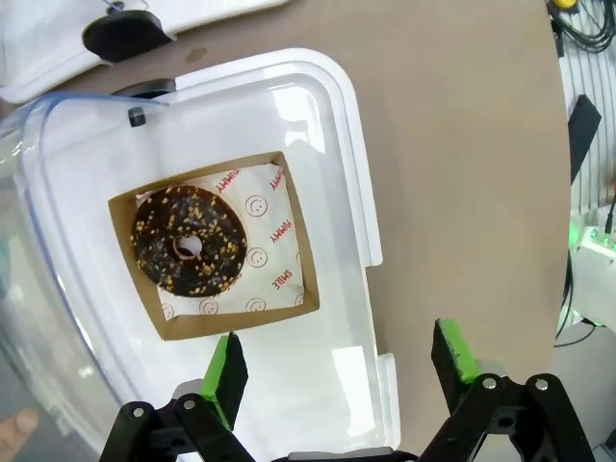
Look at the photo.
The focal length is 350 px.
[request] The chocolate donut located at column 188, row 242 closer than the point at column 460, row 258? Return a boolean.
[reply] true
